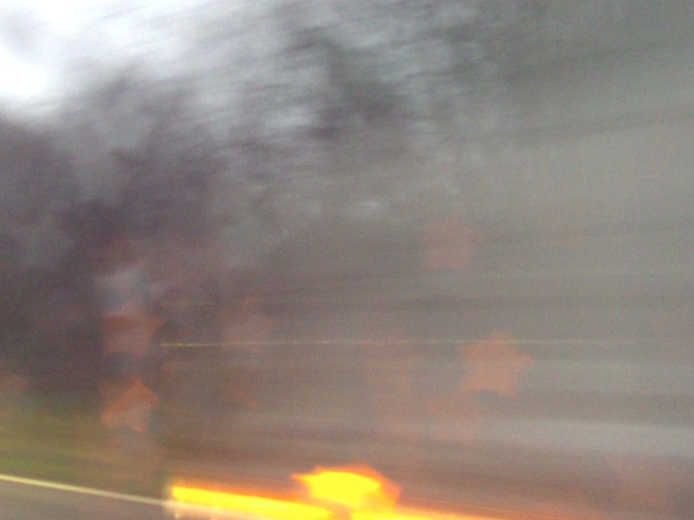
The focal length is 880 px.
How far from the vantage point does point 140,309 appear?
16.0m

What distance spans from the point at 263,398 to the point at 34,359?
5759 mm

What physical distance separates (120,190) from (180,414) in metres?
4.09

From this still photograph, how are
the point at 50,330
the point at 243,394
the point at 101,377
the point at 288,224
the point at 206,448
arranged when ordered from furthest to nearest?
the point at 50,330, the point at 288,224, the point at 101,377, the point at 243,394, the point at 206,448

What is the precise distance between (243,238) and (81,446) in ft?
13.8

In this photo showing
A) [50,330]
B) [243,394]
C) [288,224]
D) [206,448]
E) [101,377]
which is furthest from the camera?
[50,330]

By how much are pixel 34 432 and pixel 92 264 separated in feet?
21.0

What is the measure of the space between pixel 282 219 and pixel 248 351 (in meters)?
2.65

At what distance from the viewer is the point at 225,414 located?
11732 mm

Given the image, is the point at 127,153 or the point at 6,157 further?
the point at 6,157

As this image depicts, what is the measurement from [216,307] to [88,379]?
2.46 meters

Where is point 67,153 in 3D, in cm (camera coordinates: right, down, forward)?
(-515, -194, 1580)

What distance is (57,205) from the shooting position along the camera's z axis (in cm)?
1551

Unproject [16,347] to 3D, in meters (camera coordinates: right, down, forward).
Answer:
(-6.22, 1.57, 15.81)

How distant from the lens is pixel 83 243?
1669cm

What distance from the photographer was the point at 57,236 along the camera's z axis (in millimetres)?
16229

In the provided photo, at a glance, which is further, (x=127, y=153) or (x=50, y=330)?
(x=50, y=330)

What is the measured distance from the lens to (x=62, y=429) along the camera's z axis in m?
12.3

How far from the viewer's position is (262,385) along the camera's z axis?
1195 cm

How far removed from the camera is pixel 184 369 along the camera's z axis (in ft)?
44.1

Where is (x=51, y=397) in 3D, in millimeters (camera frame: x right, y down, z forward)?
(-4820, 2162, 13755)

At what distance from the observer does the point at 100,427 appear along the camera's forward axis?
1190 centimetres

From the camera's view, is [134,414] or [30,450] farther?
[134,414]
